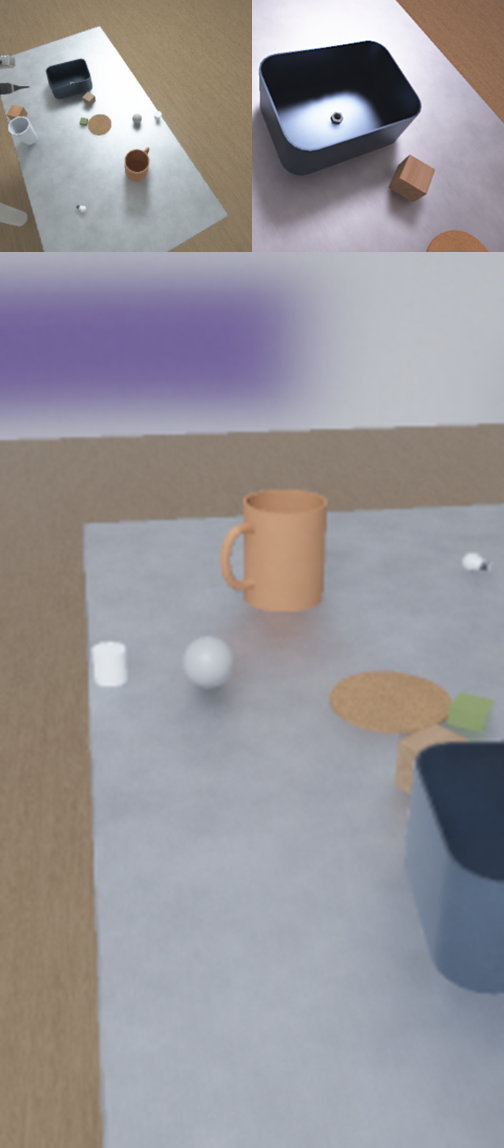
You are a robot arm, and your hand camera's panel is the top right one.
**Question:** need distance the surface at (274, 221) to the surface at (348, 180)
Answer in a sentence.
**Answer:** In the real scene, the surface at (274, 221) and the surface at (348, 180) are separated by 4.0 inches, point to point.

**Question:** Quick one: the surface at (462, 215) nearer the lens than the surface at (304, 6)? Yes or no?
**Answer:** Yes.

**Question:** which one is more distant the surface at (274, 221) or the bin at (329, 90)
Answer in a sentence.
**Answer:** In terms of distance to the camera, between the surface at (274, 221) and the bin at (329, 90) the larger belongs to the bin at (329, 90).

**Question:** Using depth, how far is the nut at (339, 116) from the bin at (329, 90)? Answer in a sentence.
**Answer:** Going straight from the nut at (339, 116) to the bin at (329, 90) covers 1.9 inches.

**Question:** Give the depth of the nut at (339, 116) relative to the camera. Answer in a sentence.
**Answer:** The distance from the camera to the nut at (339, 116) comes out to 15.4 inches.

**Question:** What's the depth to the surface at (462, 207)? Answer in a sentence.
**Answer:** Looking through the camera, the surface at (462, 207) is about 15.5 inches away.

**Question:** does the surface at (264, 190) sit closer to the lens than the surface at (382, 114) does
Yes or no?
**Answer:** Yes.

**Question:** How far apart are the surface at (264, 190) and the surface at (382, 114) in real space, point to point? Answer in a sentence.
**Answer:** The distance of the surface at (264, 190) from the surface at (382, 114) is about 7.8 inches.

